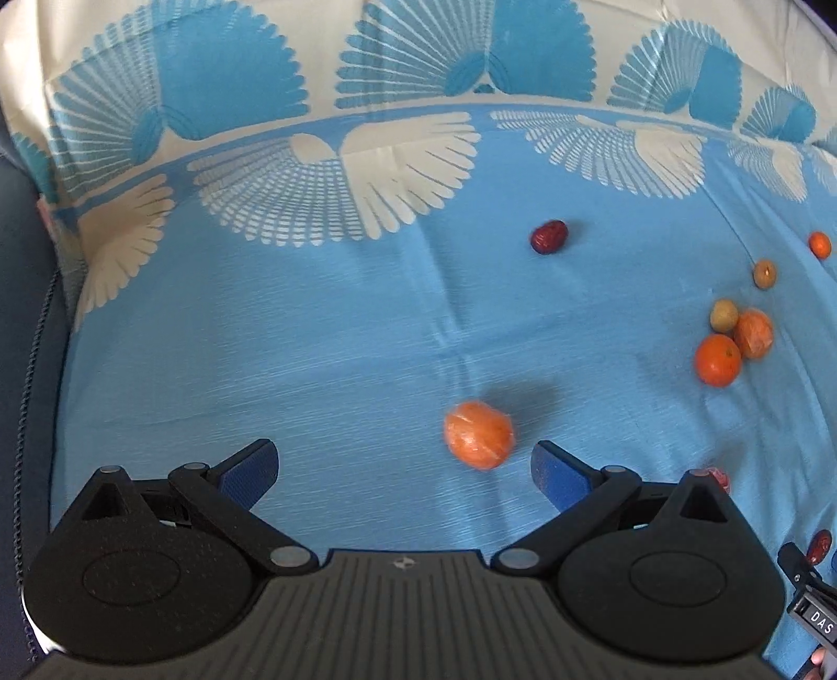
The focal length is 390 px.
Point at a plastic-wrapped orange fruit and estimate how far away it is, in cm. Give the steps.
Pixel: (477, 433)
Edges: (445, 417), (510, 452)
Size in the image = √((510 - 445)² + (452 - 417)²) = 74 px
Real size ≈ 4.0 cm
Depth = focal length × real size / size in the image = 390 × 4.0 / 74 = 21.1 cm
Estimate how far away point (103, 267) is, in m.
0.289
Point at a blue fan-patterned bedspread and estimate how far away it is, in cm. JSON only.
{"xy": [301, 277], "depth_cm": 26.8}
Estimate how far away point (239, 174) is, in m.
0.307
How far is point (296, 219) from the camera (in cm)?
28.9
